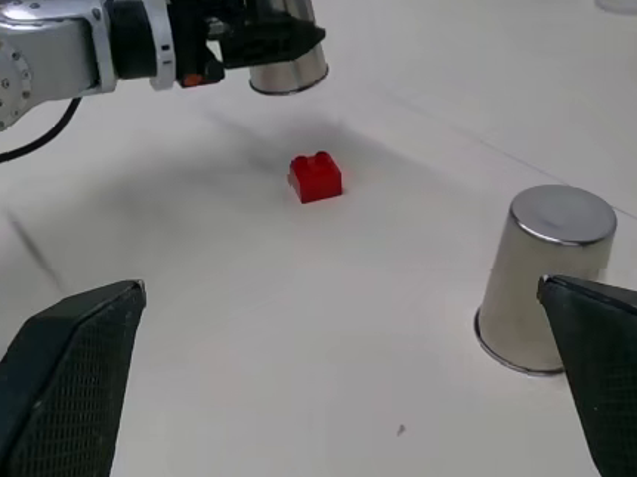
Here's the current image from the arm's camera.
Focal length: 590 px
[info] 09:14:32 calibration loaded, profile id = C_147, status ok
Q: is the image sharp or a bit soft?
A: a bit soft
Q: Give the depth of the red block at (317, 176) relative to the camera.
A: About 40.8 cm.
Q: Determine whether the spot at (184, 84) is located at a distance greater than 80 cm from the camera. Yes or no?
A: no
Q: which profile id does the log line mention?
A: the profile id is C_147.
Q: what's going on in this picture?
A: a robot arm holds a metal cup above a white table near a small red toy brick, with another metal cup upside down on the right and dark gripper fingers at the bottom edges.
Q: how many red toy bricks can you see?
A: there's just one red toy brick.
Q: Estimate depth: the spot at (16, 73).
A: Looks like 31.6 cm.
